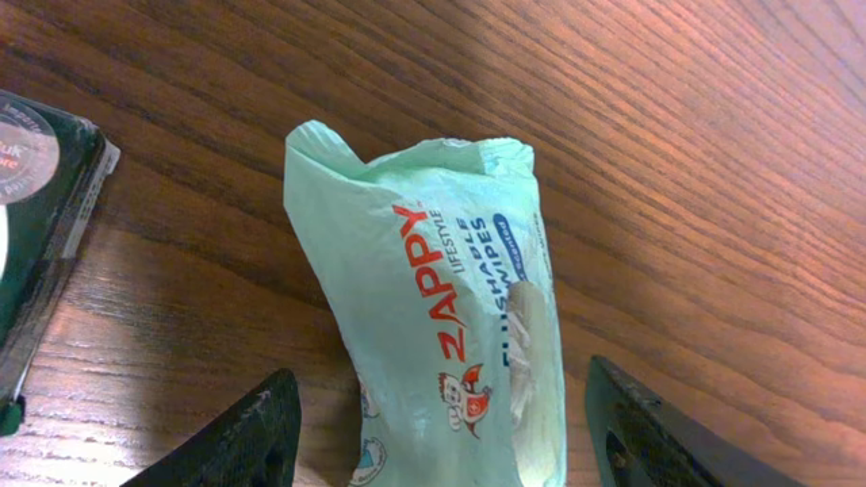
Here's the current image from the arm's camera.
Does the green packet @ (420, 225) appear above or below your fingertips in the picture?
Above.
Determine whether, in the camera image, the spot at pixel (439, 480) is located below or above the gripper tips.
Below.
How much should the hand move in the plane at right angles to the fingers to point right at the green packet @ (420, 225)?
Left 0.1cm, then up 4.2cm.
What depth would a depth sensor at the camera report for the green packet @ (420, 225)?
~7.6cm.
